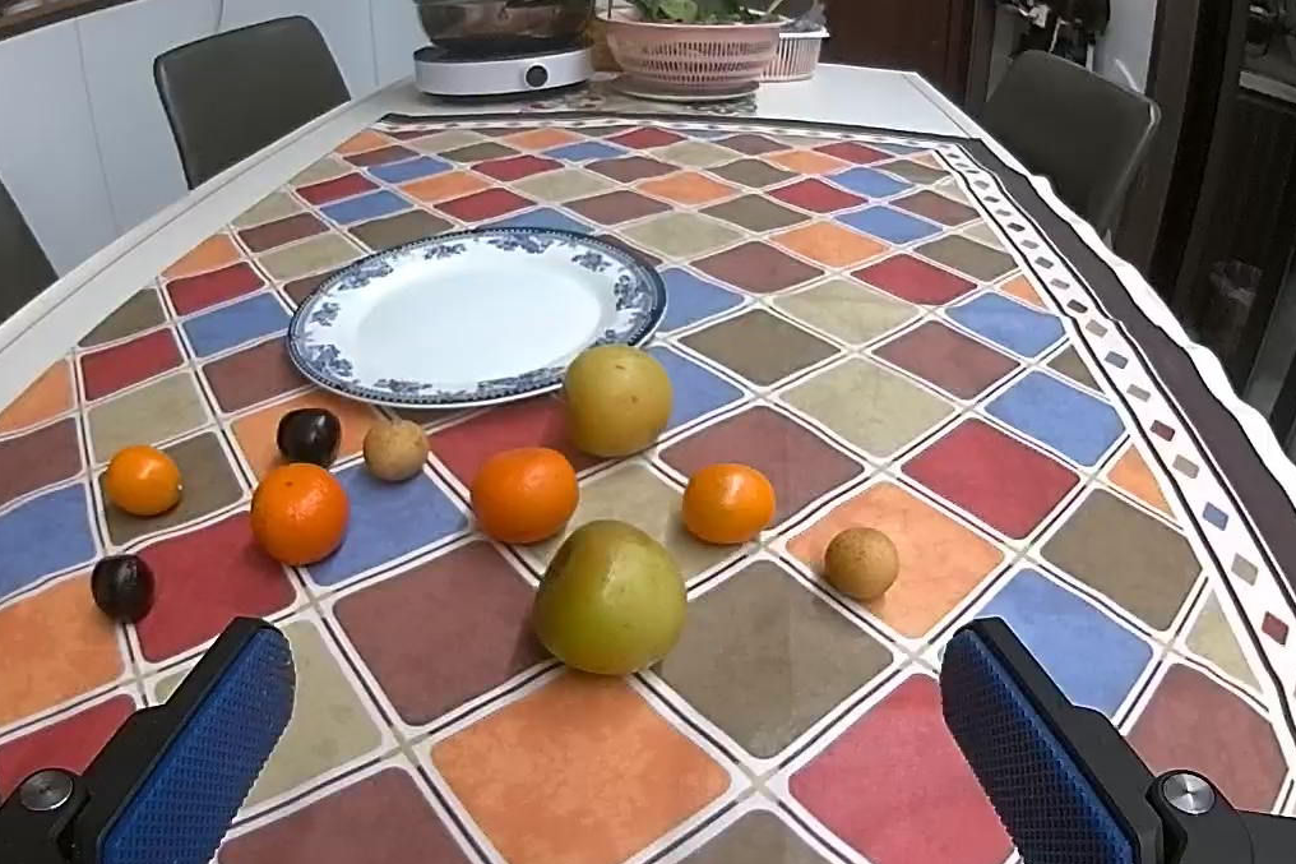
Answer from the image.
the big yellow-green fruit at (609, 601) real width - 1.8in.
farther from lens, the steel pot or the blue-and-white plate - The steel pot.
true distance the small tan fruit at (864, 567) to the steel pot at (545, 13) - 33.5in.
